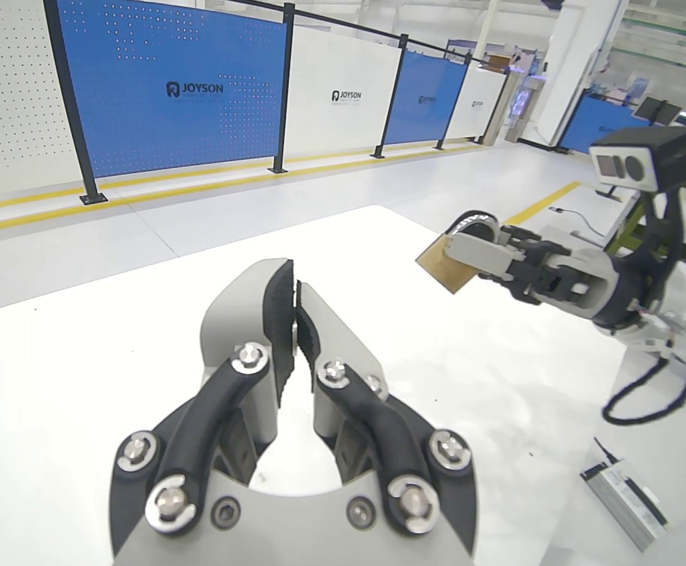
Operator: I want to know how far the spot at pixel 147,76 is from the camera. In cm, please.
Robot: Around 168.4 cm.
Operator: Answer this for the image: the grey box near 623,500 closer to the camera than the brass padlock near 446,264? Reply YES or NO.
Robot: NO.
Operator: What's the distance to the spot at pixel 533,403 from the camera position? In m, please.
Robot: Around 0.427 m.
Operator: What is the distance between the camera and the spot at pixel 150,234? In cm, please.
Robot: Around 159.2 cm.
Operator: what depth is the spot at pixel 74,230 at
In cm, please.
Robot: Around 147.6 cm.
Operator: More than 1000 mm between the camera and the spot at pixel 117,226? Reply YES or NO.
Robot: YES.
